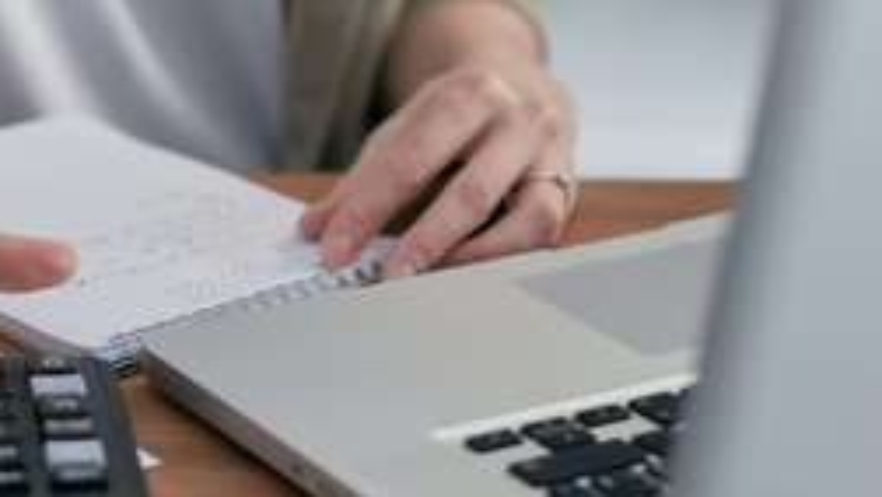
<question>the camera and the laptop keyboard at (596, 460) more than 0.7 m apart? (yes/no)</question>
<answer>yes</answer>
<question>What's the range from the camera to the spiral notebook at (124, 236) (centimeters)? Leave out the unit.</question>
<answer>131.4</answer>
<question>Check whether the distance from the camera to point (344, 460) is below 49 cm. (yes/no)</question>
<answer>no</answer>
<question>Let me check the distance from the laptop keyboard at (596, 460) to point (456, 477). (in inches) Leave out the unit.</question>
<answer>1.6</answer>
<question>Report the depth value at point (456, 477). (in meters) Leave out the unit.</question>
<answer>1.078</answer>
